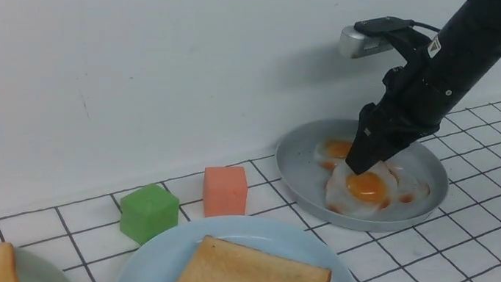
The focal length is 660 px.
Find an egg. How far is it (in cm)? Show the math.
Location: (361, 192)
Opposite edges: (325, 190), (398, 189)
Span in pixels = sqrt((398 - 325)**2 + (190 - 189)**2) = 73 px
Actual span ~ 7.6 cm
Depth = focal length * actual span / span in pixels = 660 * 7.6 / 73 = 68.7 cm
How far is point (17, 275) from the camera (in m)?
0.471
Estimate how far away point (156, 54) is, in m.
0.586
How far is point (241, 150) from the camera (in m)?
0.702
